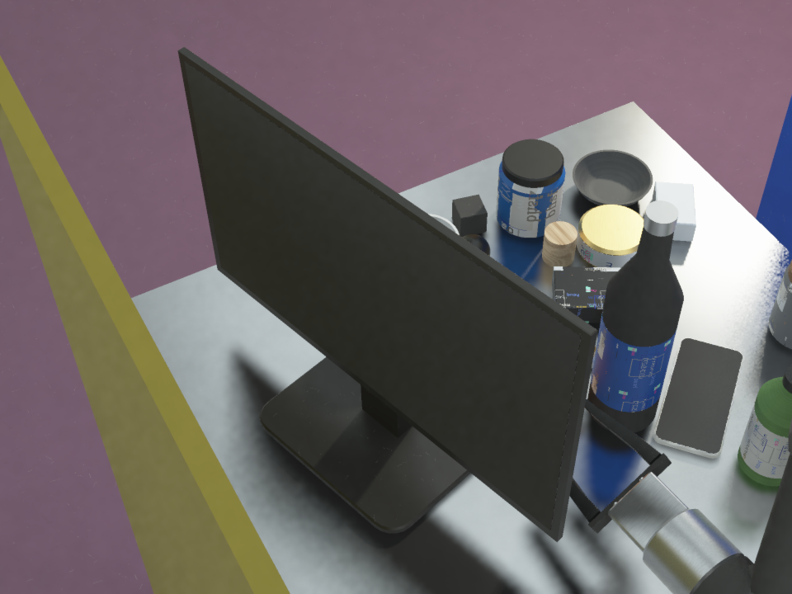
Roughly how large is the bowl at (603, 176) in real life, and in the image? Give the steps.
True size ≈ 10.1 cm
Opposite edges: (572, 175), (653, 180)
Apparent size = sqrt((653 - 572)^2 + (180 - 175)^2) = 81 px
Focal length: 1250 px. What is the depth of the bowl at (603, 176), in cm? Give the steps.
Distance from the camera = focal length * true size / apparent size = 1250 * 10.1 / 81 = 155.9 cm
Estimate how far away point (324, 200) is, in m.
1.133
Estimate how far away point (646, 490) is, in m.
1.162
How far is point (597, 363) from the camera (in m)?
1.301
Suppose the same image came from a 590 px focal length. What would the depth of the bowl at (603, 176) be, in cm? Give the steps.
Distance from the camera = focal length * true size / apparent size = 590 * 10.1 / 81 = 73.6 cm
